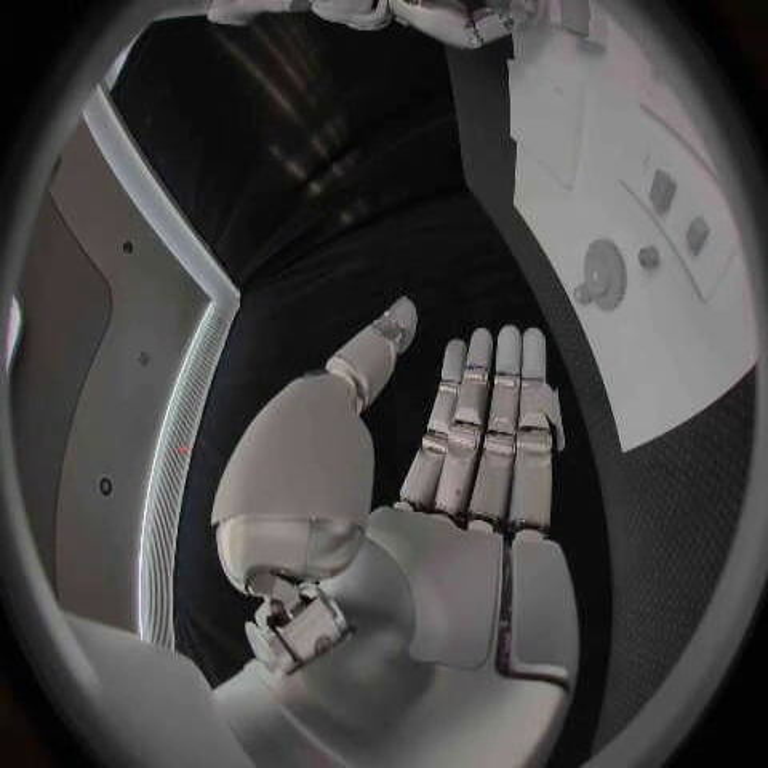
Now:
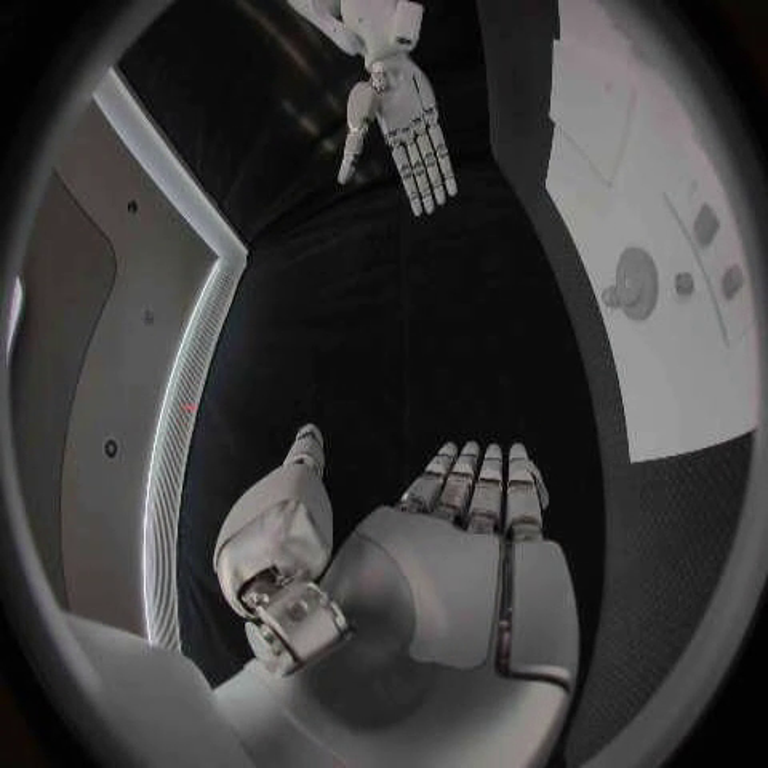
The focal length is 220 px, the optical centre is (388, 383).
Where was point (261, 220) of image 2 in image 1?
[252, 263]
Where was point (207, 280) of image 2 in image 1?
[200, 322]
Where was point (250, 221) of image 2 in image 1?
[242, 264]
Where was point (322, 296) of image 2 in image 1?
[312, 335]
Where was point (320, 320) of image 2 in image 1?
[312, 358]
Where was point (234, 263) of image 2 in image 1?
[227, 305]
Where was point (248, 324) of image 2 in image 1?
[242, 364]
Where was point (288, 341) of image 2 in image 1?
[281, 380]
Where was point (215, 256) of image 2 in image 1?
[208, 298]
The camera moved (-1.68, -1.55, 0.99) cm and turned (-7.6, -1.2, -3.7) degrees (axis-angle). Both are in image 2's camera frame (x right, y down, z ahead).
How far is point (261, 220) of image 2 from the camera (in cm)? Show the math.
In image 1: (252, 263)
Lens distortion: too large to triangulate
Depth by eye ≈ 118.8 cm
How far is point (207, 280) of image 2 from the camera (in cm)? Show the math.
In image 1: (200, 322)
Lens distortion: too large to triangulate
Depth by eye ≈ 117.5 cm
